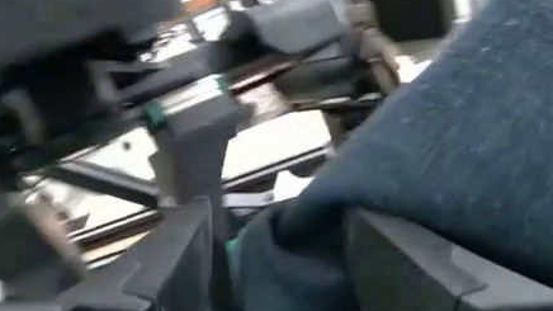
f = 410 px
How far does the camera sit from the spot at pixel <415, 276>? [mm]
75 mm
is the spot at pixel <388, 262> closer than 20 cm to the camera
Yep
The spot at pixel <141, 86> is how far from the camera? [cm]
13.4 cm
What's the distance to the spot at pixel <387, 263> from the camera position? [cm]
8.4 cm
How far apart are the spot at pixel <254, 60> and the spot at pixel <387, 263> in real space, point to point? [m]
0.095 m
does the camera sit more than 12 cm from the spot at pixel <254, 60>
Yep
